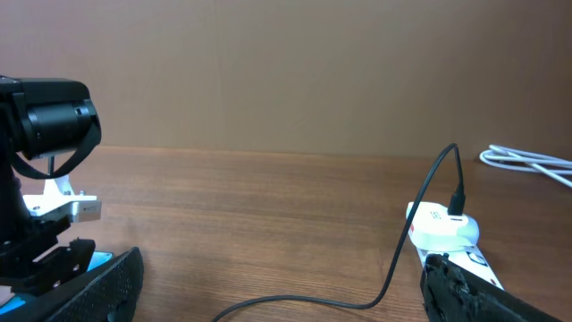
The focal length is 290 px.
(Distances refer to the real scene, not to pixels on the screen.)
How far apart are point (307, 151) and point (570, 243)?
43.9 centimetres

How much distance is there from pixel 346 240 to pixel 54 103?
1.151ft

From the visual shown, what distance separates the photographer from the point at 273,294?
307mm

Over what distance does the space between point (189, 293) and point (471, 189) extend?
1.567 feet

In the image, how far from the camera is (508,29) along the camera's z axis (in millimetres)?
495

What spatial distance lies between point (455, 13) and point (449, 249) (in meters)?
0.408

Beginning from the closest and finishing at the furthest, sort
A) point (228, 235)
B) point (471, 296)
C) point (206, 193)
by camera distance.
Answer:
point (471, 296)
point (228, 235)
point (206, 193)

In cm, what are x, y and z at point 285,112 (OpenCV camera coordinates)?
(0.5, -10.1, 61.3)

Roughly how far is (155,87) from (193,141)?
14.2 cm

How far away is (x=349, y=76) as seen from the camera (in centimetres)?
56.4

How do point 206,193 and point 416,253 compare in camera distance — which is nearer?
point 416,253

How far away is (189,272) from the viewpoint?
338 millimetres

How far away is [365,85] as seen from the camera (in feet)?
1.863

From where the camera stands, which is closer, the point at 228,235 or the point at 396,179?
the point at 228,235

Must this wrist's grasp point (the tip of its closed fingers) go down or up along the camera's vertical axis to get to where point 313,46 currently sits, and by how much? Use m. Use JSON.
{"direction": "up", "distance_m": 0.249}

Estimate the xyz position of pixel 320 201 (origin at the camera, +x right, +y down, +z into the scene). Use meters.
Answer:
(0.060, 0.067, 0.470)

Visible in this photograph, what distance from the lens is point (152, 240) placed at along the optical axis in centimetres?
39.0

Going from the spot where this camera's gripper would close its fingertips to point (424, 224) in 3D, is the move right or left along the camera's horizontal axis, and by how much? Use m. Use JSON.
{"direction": "right", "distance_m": 0.161}

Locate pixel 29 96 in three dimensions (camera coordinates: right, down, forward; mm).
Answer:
(-207, -52, 233)

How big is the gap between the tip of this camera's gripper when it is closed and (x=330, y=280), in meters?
0.256

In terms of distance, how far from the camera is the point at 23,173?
0.784ft

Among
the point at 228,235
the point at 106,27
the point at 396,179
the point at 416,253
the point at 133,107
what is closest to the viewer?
the point at 416,253

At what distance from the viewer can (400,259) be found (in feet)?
1.154

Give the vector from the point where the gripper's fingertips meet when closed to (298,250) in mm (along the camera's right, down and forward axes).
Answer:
(19, 81, 273)

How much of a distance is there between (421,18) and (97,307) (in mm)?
593

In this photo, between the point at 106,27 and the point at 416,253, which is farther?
the point at 106,27

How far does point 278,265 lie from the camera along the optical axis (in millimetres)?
346
